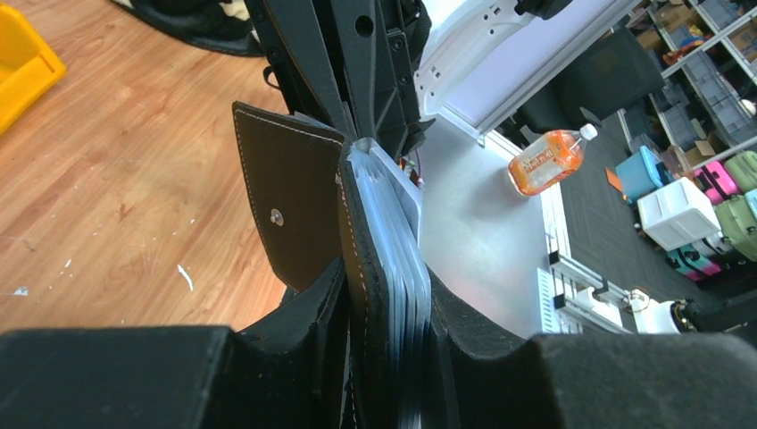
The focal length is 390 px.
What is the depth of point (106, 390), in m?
0.03
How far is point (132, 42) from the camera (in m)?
0.54
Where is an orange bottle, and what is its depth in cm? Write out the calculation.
Location: (550, 160)
Edge pixels: (542, 136), (567, 176)
Apparent size = √((567 − 542)² + (176 − 136)²) = 47 px
True size ≈ 10.4 cm
Depth = focal length × true size / apparent size = 390 × 10.4 / 47 = 86.3 cm
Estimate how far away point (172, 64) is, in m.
0.56
